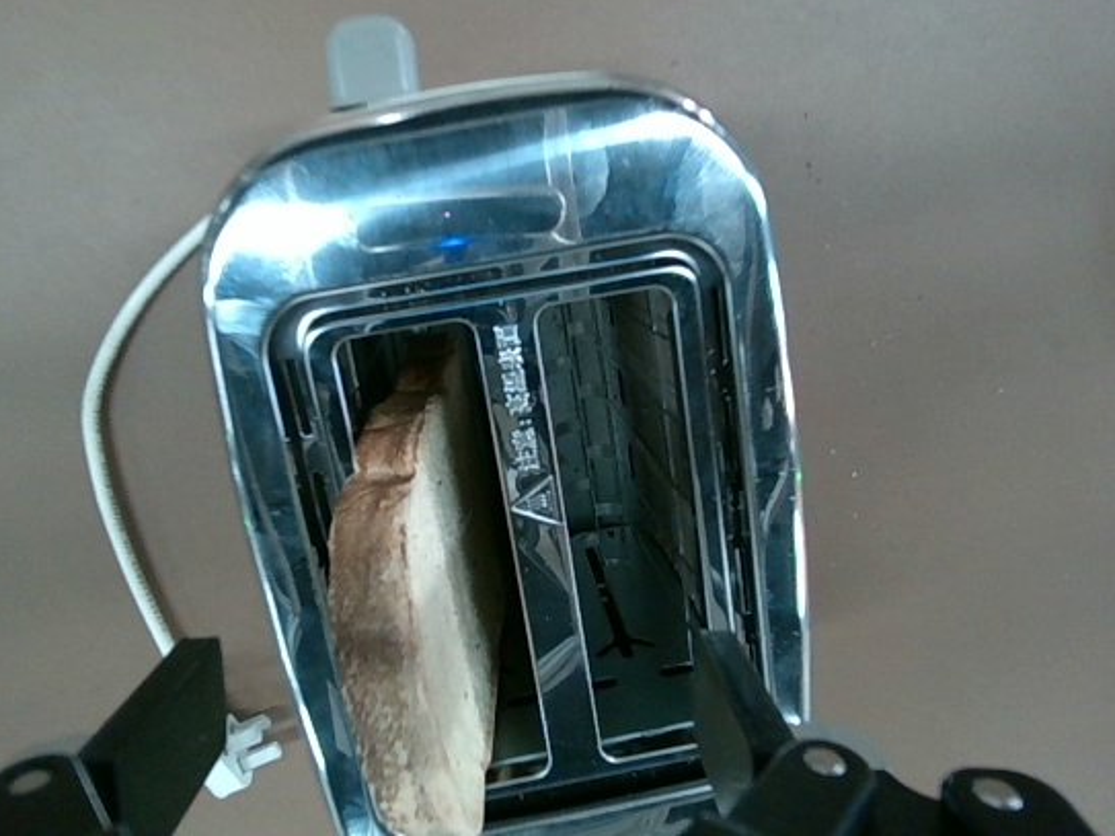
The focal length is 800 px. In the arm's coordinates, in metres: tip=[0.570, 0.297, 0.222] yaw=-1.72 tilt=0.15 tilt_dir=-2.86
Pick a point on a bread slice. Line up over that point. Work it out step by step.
Bread slice: pixel (417, 512)
Where the gripper would land: (463, 541)
Error right in the image ≈ -0.010 m
Error up in the image ≈ 0.020 m
Image right, in the arm's axes = (cos(yaw), sin(yaw)) = (cos(-1.72), sin(-1.72)) = (-0.149, -0.989)
Image up, in the arm's axes = (-sin(yaw), cos(yaw)) = (0.989, -0.149)
Move = error right × image right + error up × image up = -0.010 × (-0.149, -0.989) + 0.020 × (0.989, -0.149) = (0.021, 0.007) m
Target = tip + move = (0.570, 0.297) + (0.021, 0.007) = (0.591, 0.304) m
Length of the move = √(0.021² + 0.007²) = 0.022 m
Lined up already (within 0.02 m)? 0.022 ≥ 0.02, so no
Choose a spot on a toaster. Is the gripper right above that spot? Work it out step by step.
Toaster: pixel (569, 224)
Where the gripper would land: (463, 541)
Error right in the image ≈ 0.030 m
Error up in the image ≈ 0.084 m
Image right, in the arm's axes = (cos(yaw), sin(yaw)) = (cos(-1.72), sin(-1.72)) = (-0.149, -0.989)
Image up, in the arm's axes = (-sin(yaw), cos(yaw)) = (0.989, -0.149)
Move = error right × image right + error up × image up = 0.030 × (-0.149, -0.989) + 0.084 × (0.989, -0.149) = (0.079, -0.042) m
Target = tip + move = (0.570, 0.297) + (0.079, -0.042) = (0.649, 0.255) m
Length of the move = √(0.079² + (-0.042)²) = 0.089 m
Lined up (within 0.02 m)? 0.089 ≥ 0.02, so no
